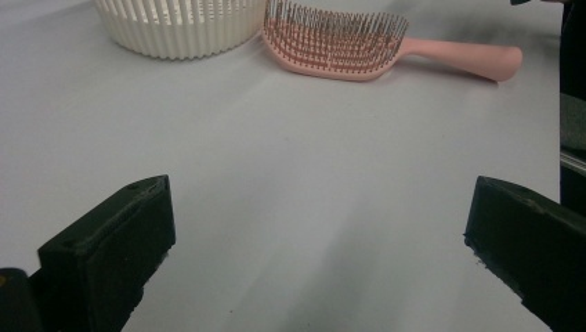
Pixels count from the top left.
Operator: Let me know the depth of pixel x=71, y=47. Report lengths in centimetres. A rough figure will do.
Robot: Approximately 24 cm.
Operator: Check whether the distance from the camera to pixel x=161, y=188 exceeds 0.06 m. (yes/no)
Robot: Yes.
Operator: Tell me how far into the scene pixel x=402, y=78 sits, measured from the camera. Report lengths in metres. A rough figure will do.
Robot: Looks like 0.26 m.
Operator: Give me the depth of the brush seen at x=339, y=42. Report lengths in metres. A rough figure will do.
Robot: 0.27 m or so.
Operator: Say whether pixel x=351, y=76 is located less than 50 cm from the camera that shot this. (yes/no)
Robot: Yes.
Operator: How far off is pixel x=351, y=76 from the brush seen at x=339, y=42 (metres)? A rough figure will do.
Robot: Roughly 0.04 m in a straight line.
